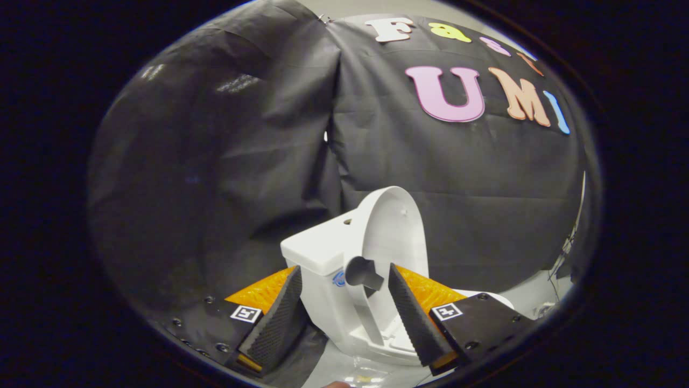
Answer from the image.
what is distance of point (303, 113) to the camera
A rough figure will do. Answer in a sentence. Point (303, 113) sits 19 in from the camera.
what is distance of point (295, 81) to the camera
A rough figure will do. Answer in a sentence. Point (295, 81) sits 17 in from the camera.
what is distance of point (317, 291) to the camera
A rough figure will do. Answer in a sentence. Point (317, 291) sits 11 in from the camera.
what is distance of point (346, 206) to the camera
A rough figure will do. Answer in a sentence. Point (346, 206) sits 28 in from the camera.
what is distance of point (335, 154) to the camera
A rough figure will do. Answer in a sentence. Point (335, 154) sits 27 in from the camera.
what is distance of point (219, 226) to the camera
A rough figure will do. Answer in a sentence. Point (219, 226) sits 12 in from the camera.
